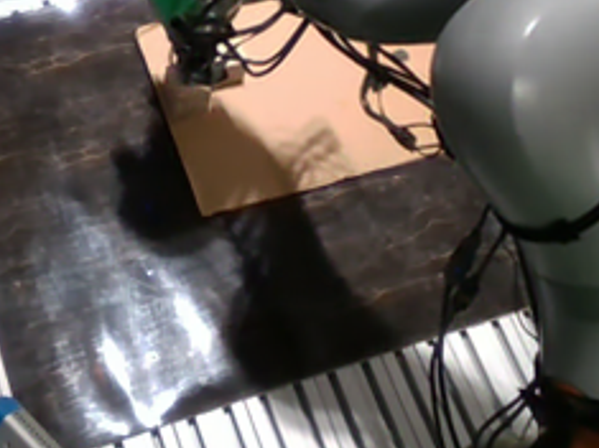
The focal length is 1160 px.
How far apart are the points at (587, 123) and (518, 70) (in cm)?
7.0
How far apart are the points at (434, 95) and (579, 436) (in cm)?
31.4
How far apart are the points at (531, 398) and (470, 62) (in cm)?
33.2
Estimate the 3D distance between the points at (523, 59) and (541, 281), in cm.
21.8
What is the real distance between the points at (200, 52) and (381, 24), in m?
0.421
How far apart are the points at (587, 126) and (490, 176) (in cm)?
7.8
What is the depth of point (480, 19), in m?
0.831
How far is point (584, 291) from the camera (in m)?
0.903
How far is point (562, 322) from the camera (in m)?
0.935
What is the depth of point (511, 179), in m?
0.843
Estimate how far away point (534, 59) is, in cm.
80.0
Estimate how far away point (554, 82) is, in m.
0.804
